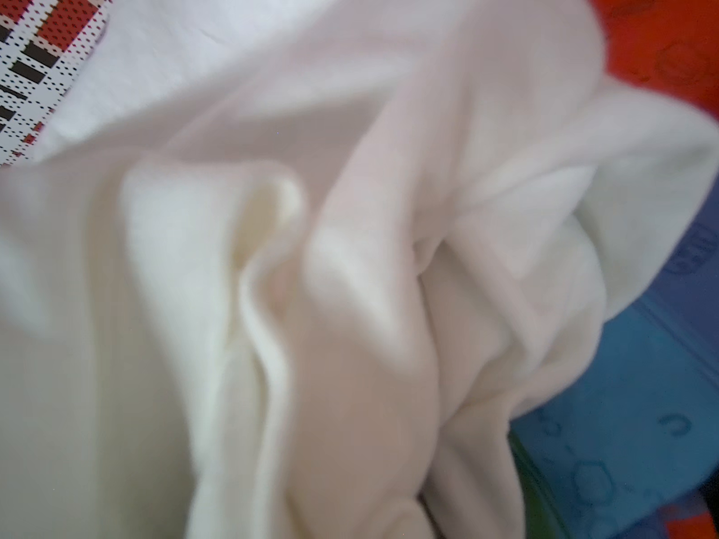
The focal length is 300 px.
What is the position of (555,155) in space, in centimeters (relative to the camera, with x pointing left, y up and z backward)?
(-4.8, 2.6, -7.4)

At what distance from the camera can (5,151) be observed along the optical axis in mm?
410

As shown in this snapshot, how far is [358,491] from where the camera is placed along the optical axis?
65 millimetres

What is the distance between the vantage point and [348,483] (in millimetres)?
66

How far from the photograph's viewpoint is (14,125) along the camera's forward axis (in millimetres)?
379

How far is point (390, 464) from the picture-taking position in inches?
2.81

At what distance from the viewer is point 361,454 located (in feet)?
0.237

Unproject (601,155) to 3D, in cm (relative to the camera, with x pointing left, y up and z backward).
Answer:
(-6.0, 2.7, -7.5)

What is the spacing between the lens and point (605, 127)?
0.238 ft

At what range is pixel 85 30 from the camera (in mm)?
301

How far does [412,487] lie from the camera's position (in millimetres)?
69
